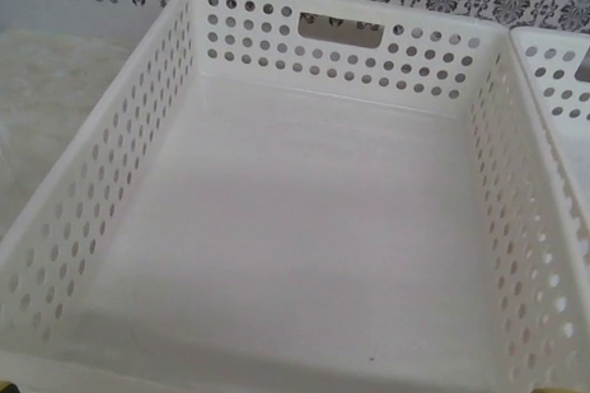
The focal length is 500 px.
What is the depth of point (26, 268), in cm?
22.2
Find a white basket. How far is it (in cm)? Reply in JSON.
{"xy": [332, 284], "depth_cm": 30.5}
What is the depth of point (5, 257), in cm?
20.7
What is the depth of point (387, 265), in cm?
31.8
